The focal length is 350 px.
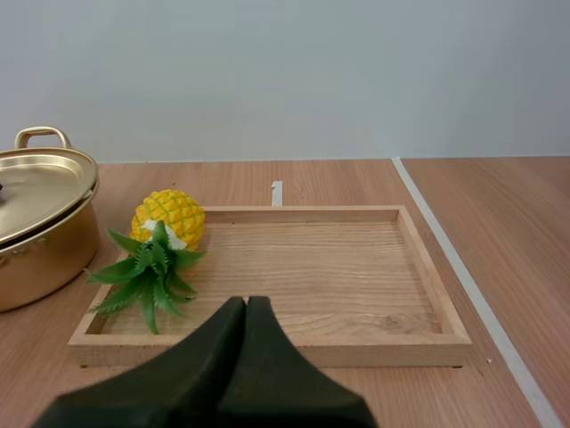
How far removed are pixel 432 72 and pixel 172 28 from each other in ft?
1.029

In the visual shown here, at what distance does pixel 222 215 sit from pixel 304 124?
18.6 centimetres

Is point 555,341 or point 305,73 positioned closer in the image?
point 555,341

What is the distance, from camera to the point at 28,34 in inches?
15.41

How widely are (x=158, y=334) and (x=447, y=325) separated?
20.4 centimetres

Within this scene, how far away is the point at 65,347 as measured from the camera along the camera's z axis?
24.9 cm

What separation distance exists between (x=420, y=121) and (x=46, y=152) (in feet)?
1.443

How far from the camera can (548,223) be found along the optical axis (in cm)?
36.0

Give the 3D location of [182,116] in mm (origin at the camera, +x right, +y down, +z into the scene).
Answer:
(-137, -132, 450)

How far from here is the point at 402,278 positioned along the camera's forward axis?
0.945ft

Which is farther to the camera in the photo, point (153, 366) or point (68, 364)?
point (68, 364)

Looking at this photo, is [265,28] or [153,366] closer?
[153,366]

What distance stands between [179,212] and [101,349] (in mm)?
112

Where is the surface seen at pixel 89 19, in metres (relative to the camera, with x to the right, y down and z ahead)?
(-0.222, -0.222, 0.383)

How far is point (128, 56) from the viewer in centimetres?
40.7

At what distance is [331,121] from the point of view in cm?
45.7

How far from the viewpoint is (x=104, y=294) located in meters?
0.257

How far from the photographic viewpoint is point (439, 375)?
22.6cm

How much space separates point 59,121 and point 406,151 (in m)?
0.471

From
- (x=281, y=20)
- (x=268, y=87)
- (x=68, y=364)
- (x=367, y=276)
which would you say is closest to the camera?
(x=68, y=364)

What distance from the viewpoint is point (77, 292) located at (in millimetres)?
292

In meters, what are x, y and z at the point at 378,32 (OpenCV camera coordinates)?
(0.106, -0.214, 0.396)

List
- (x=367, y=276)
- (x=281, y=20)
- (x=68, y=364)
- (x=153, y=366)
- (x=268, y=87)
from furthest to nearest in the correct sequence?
(x=268, y=87) > (x=281, y=20) > (x=367, y=276) > (x=68, y=364) > (x=153, y=366)
